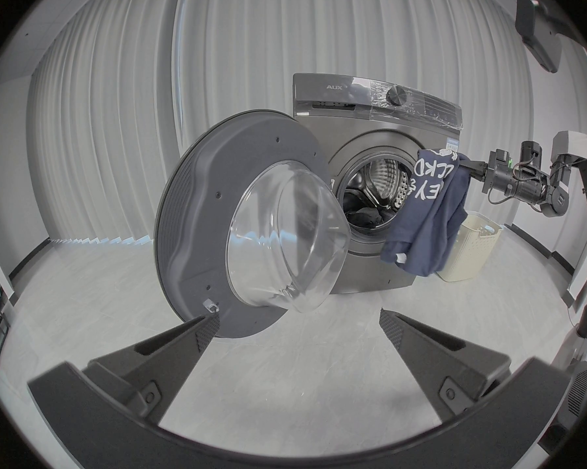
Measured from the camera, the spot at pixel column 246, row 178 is 21.2 cm away.
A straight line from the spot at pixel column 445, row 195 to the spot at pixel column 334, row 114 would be 35.5 cm long.
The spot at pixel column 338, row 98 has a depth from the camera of 36.4 cm.
